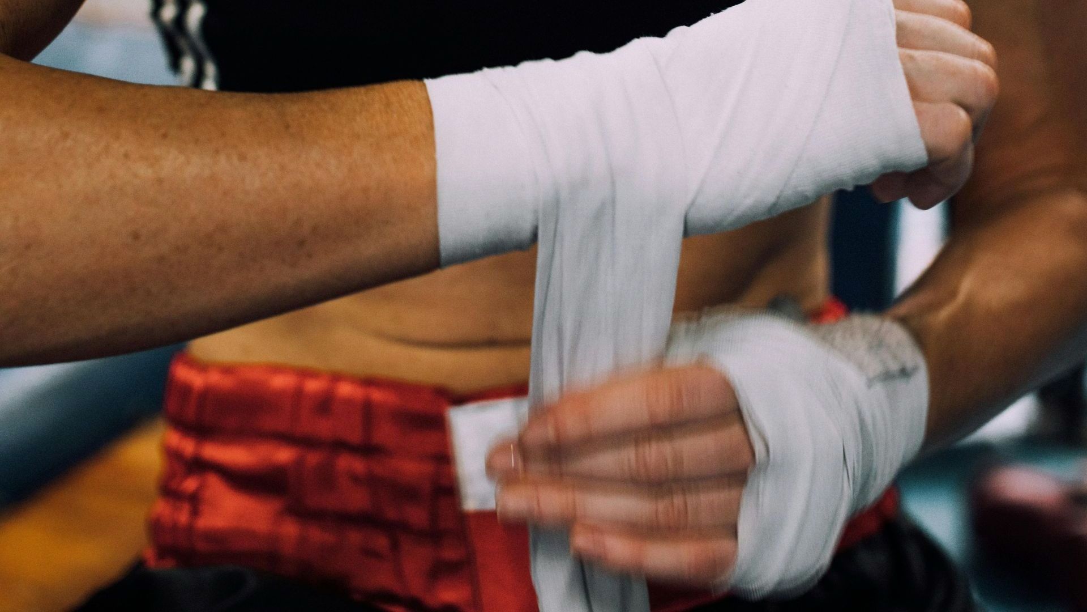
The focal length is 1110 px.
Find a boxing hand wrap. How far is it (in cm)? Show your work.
Position in the image: (809, 431)
Edge pixels: (791, 593), (822, 327)
Apparent span = sqrt((822 - 791)**2 + (593 - 327)**2) = 268 px
Actual span ~ 10.2 cm
Distance from the camera = focal length * actual span / apparent span = 1110 * 10.2 / 268 = 42.2 cm
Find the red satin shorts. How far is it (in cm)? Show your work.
Position in the image: (346, 488)
Edge pixels: (166, 455), (873, 531)
Apparent span = sqrt((873 - 166)**2 + (531 - 455)**2) = 711 px
Actual span ~ 35.4 cm
Distance from the camera = focal length * actual span / apparent span = 1110 * 35.4 / 711 = 55.3 cm
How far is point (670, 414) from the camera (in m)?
0.394
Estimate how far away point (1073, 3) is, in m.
0.560
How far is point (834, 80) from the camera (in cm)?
39.9
